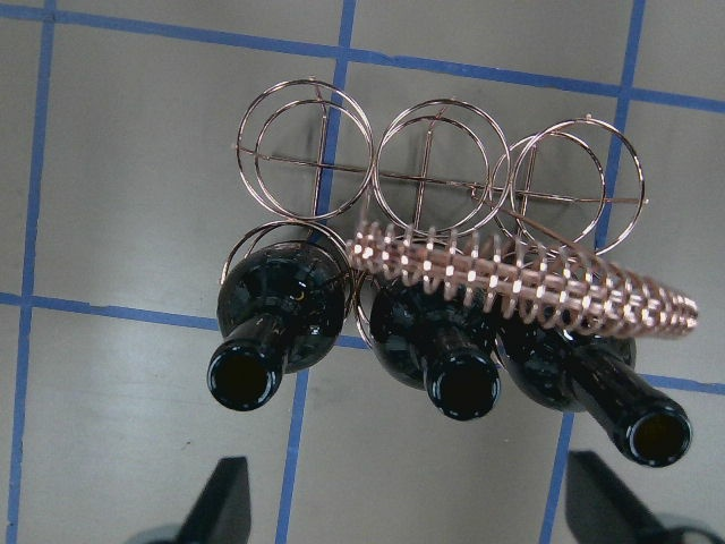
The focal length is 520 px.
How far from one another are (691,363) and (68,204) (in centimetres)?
55.1

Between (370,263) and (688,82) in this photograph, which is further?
(688,82)

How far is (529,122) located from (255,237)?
247mm

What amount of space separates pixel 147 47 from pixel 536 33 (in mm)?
316

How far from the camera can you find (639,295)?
12.5 centimetres

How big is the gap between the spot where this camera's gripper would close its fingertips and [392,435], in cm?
31.5

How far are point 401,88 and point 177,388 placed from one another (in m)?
0.319

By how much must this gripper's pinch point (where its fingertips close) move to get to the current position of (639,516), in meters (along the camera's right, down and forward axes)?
(0.047, -0.007, -0.049)

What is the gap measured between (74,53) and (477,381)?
1.388 ft

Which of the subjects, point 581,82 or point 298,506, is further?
point 298,506

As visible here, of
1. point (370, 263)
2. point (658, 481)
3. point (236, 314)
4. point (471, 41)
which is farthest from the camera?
point (658, 481)

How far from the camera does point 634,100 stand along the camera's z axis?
1.411ft

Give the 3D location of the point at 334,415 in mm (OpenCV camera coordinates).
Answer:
(-30, 129, 460)

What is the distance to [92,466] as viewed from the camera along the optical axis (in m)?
0.465

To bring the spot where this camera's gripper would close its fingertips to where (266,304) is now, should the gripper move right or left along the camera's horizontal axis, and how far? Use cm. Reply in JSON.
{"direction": "left", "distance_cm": 6.2}

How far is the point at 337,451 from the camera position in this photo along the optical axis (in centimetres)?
46.4

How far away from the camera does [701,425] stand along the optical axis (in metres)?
0.462

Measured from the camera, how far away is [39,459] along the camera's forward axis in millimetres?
464

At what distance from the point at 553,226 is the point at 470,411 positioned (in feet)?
0.926

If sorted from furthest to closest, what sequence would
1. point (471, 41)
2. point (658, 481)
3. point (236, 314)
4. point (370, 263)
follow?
point (658, 481), point (471, 41), point (236, 314), point (370, 263)

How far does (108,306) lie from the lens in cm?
44.9

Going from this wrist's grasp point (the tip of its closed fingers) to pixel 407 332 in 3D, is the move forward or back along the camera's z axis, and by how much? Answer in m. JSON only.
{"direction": "forward", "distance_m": 0.118}

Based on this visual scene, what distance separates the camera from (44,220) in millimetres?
441

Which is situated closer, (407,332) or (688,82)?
(407,332)

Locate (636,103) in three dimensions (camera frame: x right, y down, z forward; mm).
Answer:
(220, -136, 430)

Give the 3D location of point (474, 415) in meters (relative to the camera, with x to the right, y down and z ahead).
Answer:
(0.040, 0.056, 0.199)

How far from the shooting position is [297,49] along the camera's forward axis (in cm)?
42.6
